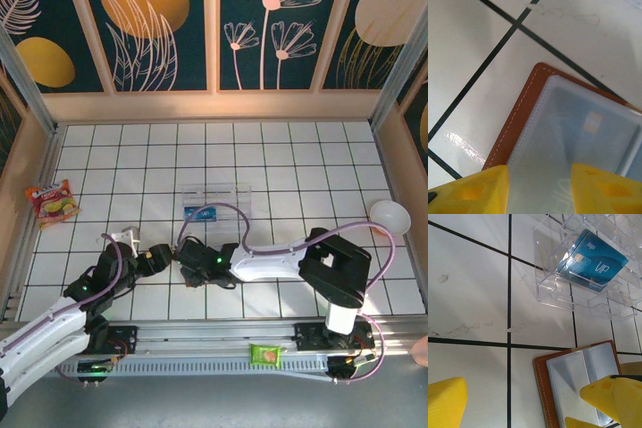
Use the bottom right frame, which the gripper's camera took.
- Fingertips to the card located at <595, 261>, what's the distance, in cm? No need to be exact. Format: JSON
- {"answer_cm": 16}
